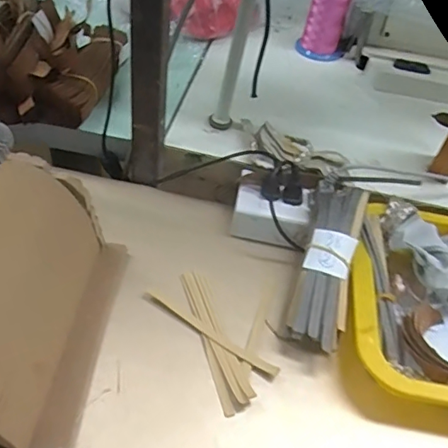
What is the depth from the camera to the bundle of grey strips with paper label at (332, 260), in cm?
45.9
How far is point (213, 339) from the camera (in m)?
0.440
